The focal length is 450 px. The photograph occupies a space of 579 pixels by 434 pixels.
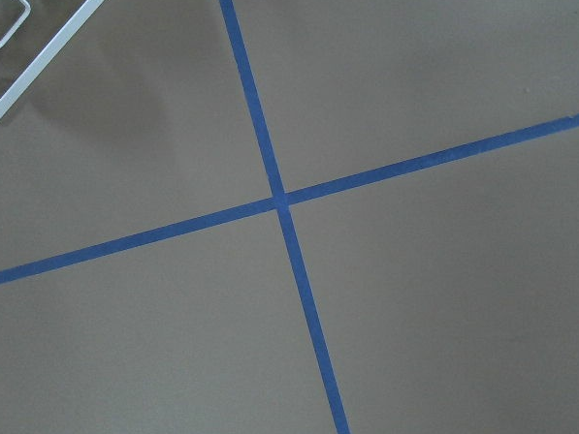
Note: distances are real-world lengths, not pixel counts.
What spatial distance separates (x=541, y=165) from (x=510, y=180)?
2.6 centimetres

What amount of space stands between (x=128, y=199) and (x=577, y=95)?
1.167ft

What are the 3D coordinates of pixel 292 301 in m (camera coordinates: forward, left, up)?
(0.353, -0.002, -0.066)

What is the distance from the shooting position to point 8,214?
1.182 feet

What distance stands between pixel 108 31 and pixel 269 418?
0.328m

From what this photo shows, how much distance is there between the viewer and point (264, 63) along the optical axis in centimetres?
35.0

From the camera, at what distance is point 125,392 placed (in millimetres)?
359

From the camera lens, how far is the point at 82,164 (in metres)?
0.357

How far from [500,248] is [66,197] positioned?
34.1 centimetres

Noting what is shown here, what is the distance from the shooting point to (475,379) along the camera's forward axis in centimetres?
34.8

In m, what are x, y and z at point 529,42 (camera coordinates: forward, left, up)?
(0.342, -0.183, 0.134)

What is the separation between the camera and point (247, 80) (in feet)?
1.151

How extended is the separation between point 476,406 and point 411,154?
0.204 meters

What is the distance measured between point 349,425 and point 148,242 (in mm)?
214

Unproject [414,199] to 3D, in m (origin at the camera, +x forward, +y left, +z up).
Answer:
(0.347, -0.097, 0.014)

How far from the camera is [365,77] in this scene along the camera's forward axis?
0.347 m

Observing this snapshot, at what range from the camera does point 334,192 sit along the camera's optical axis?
0.350 meters

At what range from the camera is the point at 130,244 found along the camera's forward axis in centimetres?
35.7
